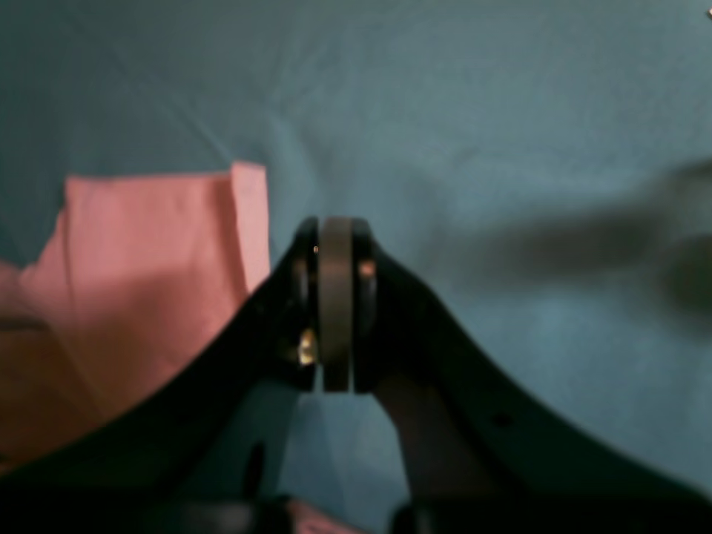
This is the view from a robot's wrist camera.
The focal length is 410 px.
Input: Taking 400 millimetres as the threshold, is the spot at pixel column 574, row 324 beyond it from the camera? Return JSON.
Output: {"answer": false}
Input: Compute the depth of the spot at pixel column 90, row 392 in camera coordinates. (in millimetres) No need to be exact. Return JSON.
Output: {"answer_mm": 254}
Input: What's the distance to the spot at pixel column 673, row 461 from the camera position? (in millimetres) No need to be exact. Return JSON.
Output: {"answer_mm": 218}
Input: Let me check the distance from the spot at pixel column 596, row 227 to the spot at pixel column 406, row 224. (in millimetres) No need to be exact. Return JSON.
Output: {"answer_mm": 104}
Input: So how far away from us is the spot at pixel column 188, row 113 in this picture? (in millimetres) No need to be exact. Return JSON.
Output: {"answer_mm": 255}
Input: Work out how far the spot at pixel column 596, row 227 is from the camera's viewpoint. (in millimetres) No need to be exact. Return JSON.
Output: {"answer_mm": 227}
